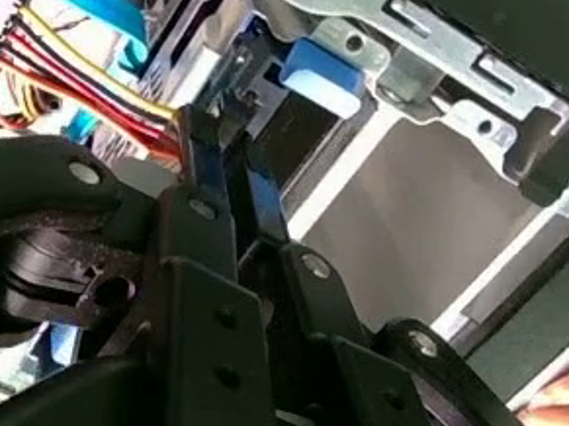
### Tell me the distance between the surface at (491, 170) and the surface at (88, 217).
Best guess: 14.9 centimeters.

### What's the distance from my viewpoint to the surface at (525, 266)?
The camera is 18.5 centimeters from the surface at (525, 266).

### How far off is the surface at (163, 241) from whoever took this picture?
Approximately 10.9 centimeters.

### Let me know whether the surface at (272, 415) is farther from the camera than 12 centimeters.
no

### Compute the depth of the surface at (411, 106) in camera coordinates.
About 17.7 centimeters from the camera.

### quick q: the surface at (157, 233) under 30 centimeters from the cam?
yes

